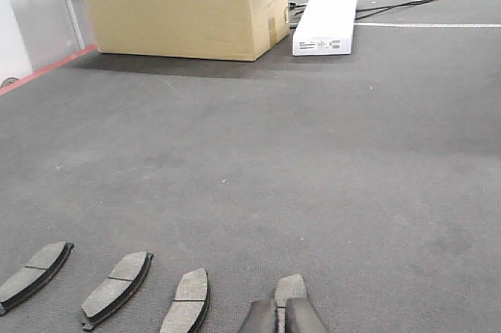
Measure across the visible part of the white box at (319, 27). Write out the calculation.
Physical span ~ 13.8 cm
Endpoints: (297, 27), (353, 27)
Apparent span = 353 - 297 = 56 px
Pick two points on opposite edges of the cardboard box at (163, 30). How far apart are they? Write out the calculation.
Physical span ~ 50.6 cm
Endpoints: (93, 30), (288, 30)
Apparent span = 288 - 93 = 195 px
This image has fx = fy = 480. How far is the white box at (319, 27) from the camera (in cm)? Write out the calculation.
Depth = focal length * physical span / apparent span = 480 * 13.8 / 56 = 118.3 cm
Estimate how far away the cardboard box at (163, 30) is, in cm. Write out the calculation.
Depth = focal length * physical span / apparent span = 480 * 50.6 / 195 = 124.6 cm
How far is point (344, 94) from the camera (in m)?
0.93
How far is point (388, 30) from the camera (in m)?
1.27
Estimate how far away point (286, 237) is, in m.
0.57
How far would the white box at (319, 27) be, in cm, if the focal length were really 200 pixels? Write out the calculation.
Depth = focal length * physical span / apparent span = 200 * 13.8 / 56 = 49.3 cm
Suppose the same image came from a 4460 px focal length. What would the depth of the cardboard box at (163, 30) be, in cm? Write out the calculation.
Depth = focal length * physical span / apparent span = 4460 * 50.6 / 195 = 1157.3 cm
